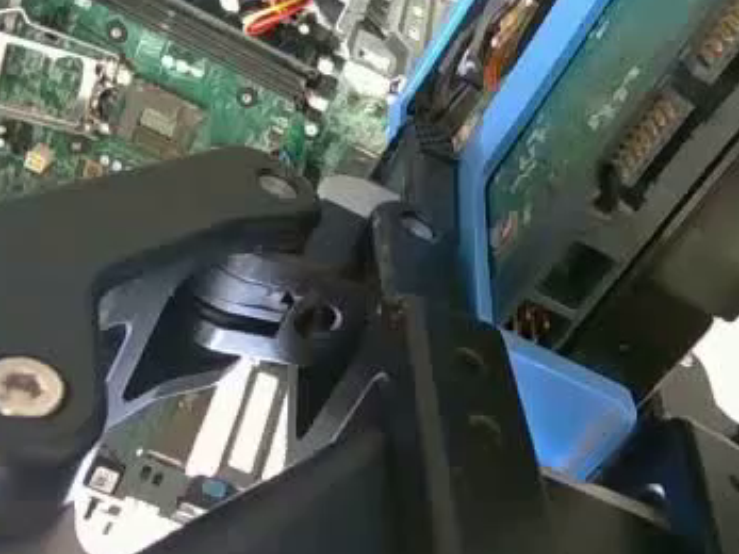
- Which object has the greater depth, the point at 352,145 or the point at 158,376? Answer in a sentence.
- The farther one is the point at 352,145.
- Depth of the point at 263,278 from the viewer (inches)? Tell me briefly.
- Roughly 4.4 in.
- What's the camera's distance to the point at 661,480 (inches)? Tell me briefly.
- Somewhere near 3.8 in.
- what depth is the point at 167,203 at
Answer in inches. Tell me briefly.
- Approximately 3.8 in.
